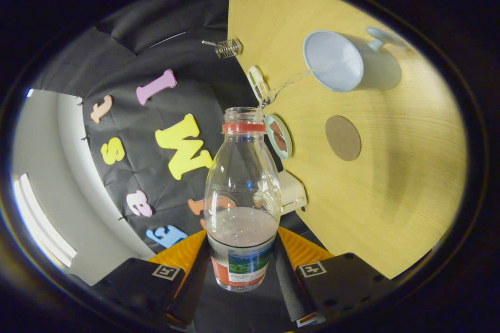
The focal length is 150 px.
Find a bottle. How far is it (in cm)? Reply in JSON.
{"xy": [242, 211], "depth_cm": 9.8}
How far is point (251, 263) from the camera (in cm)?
10.0
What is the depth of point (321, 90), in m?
0.242
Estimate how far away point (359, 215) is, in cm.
25.3
